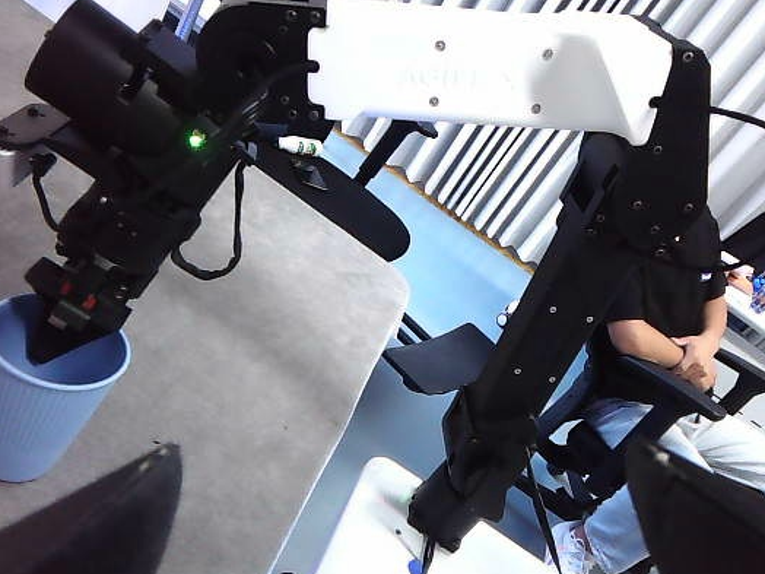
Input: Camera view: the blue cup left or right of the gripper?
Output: left
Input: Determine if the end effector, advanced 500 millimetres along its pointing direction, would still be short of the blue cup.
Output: no
